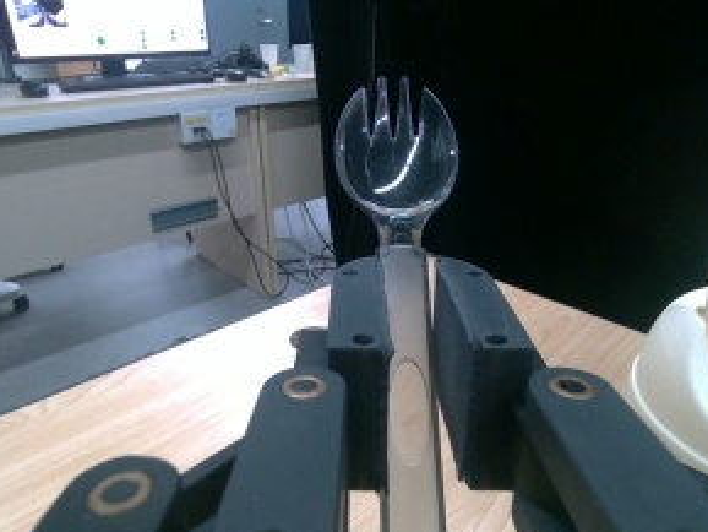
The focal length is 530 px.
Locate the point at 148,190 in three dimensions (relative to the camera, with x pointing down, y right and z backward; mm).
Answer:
(-209, -565, -1455)

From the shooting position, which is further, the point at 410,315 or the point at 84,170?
the point at 84,170

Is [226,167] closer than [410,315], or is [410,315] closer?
[410,315]

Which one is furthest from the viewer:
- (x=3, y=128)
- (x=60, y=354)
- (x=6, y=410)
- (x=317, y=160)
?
(x=317, y=160)

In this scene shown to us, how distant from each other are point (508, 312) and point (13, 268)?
150.2 centimetres

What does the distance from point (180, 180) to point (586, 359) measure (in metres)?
1.272

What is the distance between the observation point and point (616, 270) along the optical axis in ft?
3.870

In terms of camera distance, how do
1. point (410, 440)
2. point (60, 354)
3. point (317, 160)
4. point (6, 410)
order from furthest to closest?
point (317, 160) > point (60, 354) > point (6, 410) > point (410, 440)

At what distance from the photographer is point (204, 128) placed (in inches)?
58.29

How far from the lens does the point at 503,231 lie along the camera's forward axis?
1.409 m

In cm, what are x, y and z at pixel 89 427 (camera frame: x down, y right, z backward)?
(13.1, -21.4, -42.5)

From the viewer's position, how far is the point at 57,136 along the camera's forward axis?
1.274m

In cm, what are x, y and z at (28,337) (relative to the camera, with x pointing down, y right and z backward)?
(22.0, -100.7, -162.1)

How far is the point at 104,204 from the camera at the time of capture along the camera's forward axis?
4.572 ft

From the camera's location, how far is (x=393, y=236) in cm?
12.2

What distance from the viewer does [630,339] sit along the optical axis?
53.4cm

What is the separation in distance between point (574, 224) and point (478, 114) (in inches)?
14.87

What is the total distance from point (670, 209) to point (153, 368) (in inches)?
39.72

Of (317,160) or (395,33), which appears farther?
(317,160)

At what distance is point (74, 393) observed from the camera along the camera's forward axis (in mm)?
464

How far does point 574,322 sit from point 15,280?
2074mm

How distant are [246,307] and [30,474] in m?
1.407

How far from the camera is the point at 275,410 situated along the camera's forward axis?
0.215 ft
